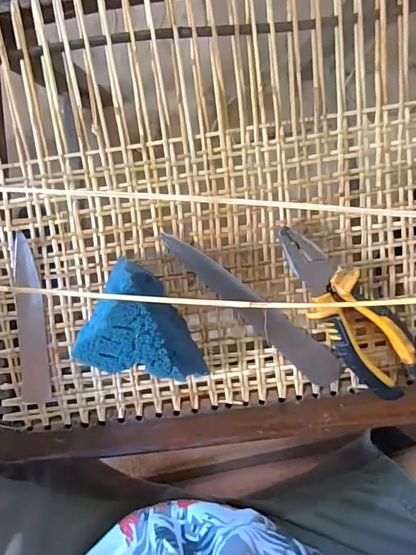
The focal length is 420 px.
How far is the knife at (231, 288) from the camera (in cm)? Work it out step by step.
Opposite edges: (165, 233), (335, 381)
True size parallel to the image plane ≈ 18.4 cm
Size in pixels = √((335 − 165)² + (381 − 233)²) = 225 px
Depth = focal length × true size / size in pixels = 420 × 18.4 / 225 = 34.3 cm
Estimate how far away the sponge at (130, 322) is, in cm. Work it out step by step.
Opposite edges: (71, 356), (203, 357)
True size parallel to the image plane ≈ 10.1 cm
Size in pixels = √((203 − 71)² + (357 − 356)²) = 132 px
Depth = focal length × true size / size in pixels = 420 × 10.1 / 132 = 32.1 cm
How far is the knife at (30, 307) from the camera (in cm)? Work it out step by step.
Opposite edges: (23, 234), (37, 404)
True size parallel to the image plane ≈ 13.8 cm
Size in pixels = √((37 − 23)² + (404 − 234)²) = 171 px
Depth = focal length × true size / size in pixels = 420 × 13.8 / 171 = 33.9 cm
